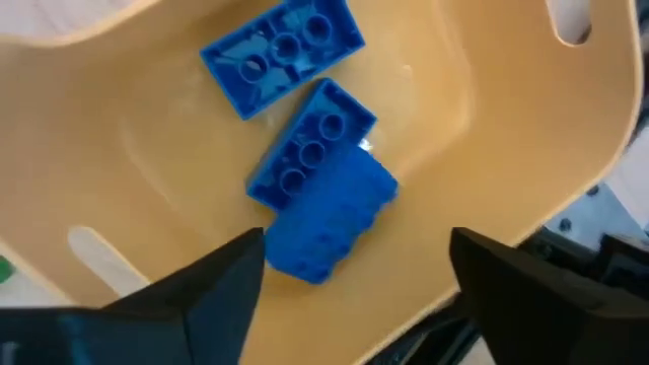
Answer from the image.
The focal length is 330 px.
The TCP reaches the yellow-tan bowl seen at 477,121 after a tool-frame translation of 7.6 cm right, 2.3 cm up and 9.4 cm forward.
